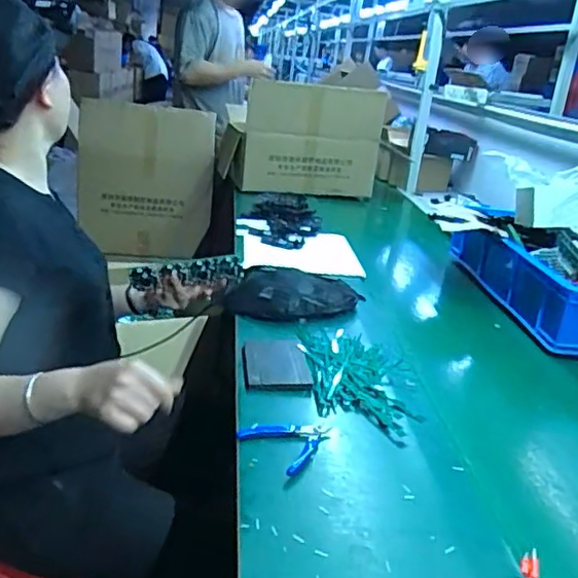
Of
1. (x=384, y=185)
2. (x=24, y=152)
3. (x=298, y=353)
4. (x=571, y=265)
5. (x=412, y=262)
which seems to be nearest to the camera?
(x=24, y=152)

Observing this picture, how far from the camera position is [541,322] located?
1201 mm

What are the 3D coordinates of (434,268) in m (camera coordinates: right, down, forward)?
(0.399, -0.055, 1.696)

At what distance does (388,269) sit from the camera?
1.78m

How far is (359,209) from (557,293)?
106.5 cm

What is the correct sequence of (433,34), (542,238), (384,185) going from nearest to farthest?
(542,238) < (433,34) < (384,185)

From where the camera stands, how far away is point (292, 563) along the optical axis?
2.053 feet

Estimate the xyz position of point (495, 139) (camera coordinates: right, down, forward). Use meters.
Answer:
(0.765, -0.555, 2.298)

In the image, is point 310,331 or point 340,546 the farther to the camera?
point 310,331

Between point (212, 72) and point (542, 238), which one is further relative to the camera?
point (212, 72)

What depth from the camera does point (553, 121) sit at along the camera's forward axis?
76.69 inches

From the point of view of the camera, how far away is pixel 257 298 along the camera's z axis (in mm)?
1213

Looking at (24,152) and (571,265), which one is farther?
(571,265)

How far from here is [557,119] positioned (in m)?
1.93

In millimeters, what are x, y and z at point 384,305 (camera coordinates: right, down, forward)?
(212, 38, 1377)

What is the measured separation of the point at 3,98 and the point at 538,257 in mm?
995

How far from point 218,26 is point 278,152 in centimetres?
68.1

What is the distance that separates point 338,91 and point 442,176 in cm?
68.4

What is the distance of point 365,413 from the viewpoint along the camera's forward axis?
900 millimetres

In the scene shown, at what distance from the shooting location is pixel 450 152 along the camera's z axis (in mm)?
2263

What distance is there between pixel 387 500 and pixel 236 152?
5.227ft

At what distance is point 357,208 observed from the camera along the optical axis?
7.082ft

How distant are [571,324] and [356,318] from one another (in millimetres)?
403
